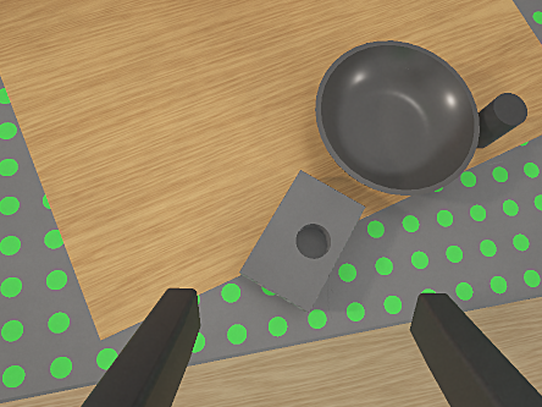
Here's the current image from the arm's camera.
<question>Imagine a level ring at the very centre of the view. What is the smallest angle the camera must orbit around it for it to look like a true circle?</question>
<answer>17 deg</answer>
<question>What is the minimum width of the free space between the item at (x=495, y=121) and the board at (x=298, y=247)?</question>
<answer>84 mm</answer>
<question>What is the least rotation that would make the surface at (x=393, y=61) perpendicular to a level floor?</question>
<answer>36 deg</answer>
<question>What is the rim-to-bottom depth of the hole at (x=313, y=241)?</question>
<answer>10 mm</answer>
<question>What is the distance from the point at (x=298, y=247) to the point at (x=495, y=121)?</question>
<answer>127 mm</answer>
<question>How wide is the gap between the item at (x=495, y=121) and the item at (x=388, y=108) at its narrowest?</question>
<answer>5 mm</answer>
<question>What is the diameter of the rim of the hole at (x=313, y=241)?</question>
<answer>18 mm</answer>
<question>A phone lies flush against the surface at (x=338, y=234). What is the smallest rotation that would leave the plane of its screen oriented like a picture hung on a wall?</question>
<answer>90 deg</answer>
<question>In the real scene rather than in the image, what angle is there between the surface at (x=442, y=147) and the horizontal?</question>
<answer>40 deg</answer>
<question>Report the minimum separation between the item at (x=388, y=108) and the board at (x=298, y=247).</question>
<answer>9 mm</answer>
